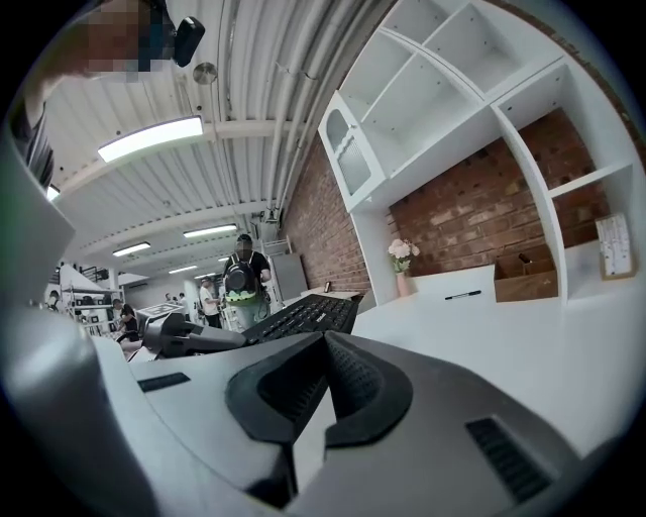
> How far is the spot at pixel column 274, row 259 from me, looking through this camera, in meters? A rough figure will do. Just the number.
2.7
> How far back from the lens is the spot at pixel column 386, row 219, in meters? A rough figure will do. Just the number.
0.9
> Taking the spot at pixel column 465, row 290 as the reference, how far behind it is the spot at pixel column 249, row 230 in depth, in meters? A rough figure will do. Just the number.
3.6
